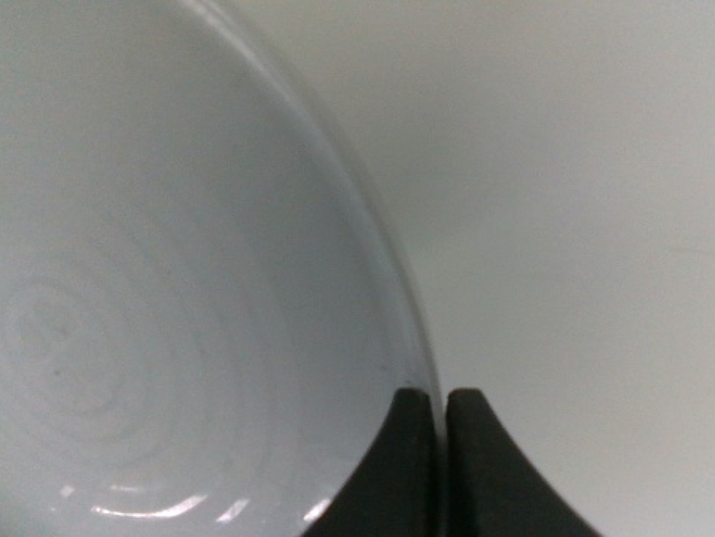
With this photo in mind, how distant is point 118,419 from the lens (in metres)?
0.177

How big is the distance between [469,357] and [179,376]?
0.088 m

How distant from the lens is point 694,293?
0.616 feet

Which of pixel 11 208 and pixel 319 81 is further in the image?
pixel 319 81

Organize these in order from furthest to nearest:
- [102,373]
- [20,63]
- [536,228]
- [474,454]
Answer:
[536,228]
[102,373]
[20,63]
[474,454]

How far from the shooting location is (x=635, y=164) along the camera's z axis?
0.182m

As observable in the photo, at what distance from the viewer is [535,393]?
0.680ft

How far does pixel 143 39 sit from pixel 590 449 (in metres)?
0.170

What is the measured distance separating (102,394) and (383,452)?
10.5 cm

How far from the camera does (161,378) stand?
0.563ft

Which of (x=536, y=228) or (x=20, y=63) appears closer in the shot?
(x=20, y=63)

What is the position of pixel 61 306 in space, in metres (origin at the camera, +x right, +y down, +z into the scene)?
(-0.073, 0.009, 0.171)

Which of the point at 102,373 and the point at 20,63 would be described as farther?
the point at 102,373

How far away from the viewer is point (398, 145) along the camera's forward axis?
196 mm

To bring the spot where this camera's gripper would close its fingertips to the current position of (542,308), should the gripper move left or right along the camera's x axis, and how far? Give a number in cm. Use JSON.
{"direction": "right", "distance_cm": 4.2}

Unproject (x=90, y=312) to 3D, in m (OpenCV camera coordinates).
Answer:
(-0.066, 0.011, 0.170)

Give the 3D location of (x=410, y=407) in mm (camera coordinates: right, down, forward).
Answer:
(9, 23, 109)

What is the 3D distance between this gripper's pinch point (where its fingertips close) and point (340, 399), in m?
0.048

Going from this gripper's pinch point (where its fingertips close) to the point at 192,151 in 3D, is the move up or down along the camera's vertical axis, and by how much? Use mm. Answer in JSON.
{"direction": "up", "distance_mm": 58}

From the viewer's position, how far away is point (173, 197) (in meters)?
0.153

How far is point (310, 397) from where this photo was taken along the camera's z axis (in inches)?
6.43

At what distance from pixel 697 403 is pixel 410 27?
13.7 centimetres

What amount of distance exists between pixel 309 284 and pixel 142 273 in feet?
0.131

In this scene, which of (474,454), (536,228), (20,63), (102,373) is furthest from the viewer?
(536,228)

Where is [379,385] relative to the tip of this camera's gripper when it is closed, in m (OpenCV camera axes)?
(-0.008, -0.005, 0.041)

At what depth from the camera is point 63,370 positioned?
175 mm
